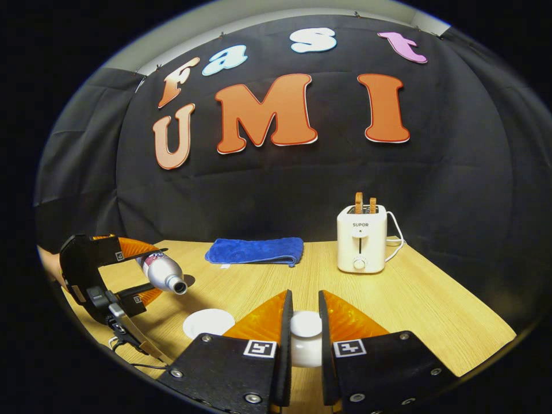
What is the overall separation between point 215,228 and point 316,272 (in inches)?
18.68

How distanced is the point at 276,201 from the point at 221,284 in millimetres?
357

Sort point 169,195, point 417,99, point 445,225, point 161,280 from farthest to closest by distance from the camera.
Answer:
point 169,195 > point 445,225 > point 417,99 > point 161,280

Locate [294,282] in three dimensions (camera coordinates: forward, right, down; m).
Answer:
(0.410, 0.039, 0.207)

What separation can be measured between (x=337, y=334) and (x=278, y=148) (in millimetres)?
584

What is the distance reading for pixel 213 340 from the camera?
0.066m

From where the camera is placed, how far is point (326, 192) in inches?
22.72

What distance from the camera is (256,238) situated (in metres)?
0.702

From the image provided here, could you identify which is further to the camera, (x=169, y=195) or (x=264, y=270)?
(x=169, y=195)

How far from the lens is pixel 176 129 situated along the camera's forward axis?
0.637 m

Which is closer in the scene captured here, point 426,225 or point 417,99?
point 417,99

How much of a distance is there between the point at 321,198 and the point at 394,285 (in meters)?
0.381

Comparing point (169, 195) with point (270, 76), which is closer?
point (270, 76)

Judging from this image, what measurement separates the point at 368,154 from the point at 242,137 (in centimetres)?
42.7

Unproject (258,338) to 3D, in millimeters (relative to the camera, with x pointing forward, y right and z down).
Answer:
(77, -14, 83)

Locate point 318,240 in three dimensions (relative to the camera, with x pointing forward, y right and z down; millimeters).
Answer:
(640, 154, 136)

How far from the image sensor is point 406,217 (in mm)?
512

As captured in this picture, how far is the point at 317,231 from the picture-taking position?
62.9 centimetres

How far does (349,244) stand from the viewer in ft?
1.274

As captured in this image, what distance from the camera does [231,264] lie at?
543 millimetres

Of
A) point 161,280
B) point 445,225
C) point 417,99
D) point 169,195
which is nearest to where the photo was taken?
point 161,280

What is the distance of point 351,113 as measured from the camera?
471 mm

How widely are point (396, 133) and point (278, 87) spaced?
430mm
